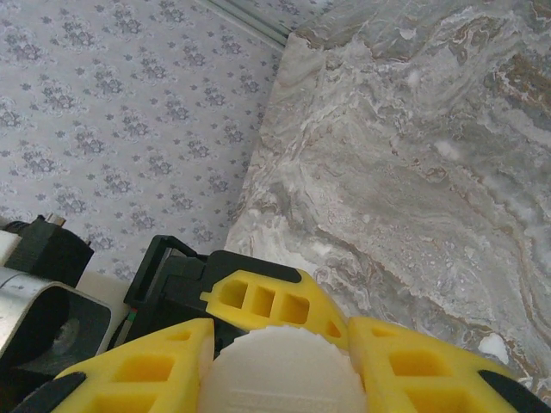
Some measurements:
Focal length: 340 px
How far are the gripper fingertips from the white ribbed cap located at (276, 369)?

Roughly 17 mm.

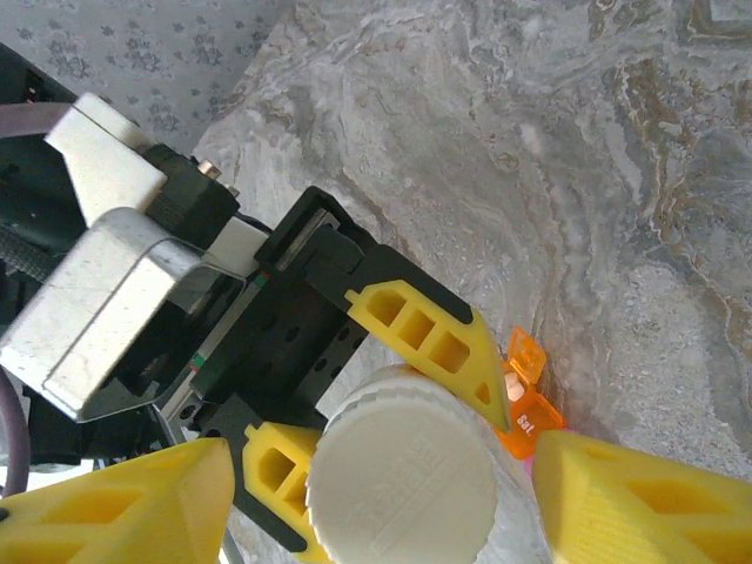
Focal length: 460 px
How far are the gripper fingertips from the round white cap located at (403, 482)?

Roughly 8 mm.

